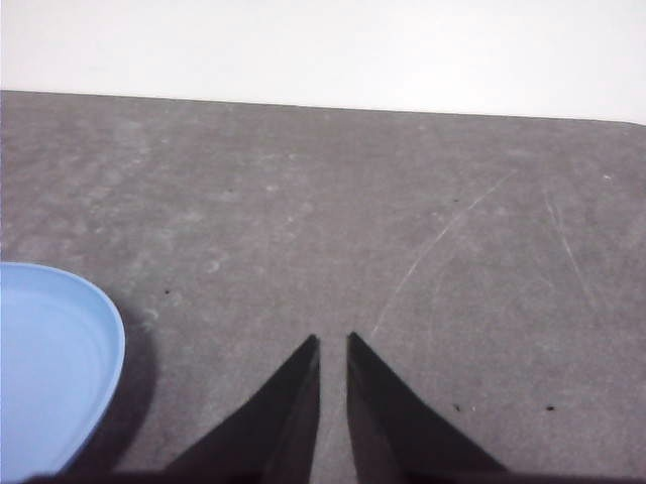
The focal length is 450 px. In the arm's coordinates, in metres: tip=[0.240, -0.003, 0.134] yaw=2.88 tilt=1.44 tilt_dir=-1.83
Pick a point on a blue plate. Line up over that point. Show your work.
Blue plate: at (50, 364)
Spot straight below the gripper: below the image
Offset right in the image ≈ -0.162 m
Offset up in the image ≈ 0.104 m
Image right, in the arm's axes = (cos(yaw), sin(yaw)) = (cos(2.88), sin(2.88)) = (-0.966, 0.259)
Image up, in the arm's axes = (-sin(yaw), cos(yaw)) = (-0.259, -0.966)
Move = offset right · image right + offset up · image up = -0.162 · (-0.966, 0.259) + 0.104 · (-0.259, -0.966) = (0.130, -0.142) m
Goal = tip + move = (0.240, -0.003) + (0.130, -0.142) = (0.370, -0.145) m
Distance to move = √(0.130² + (-0.142)²) = 0.193 m
Lined up to begin with (within 0.02 m)? 0.193 ≥ 0.02, so no
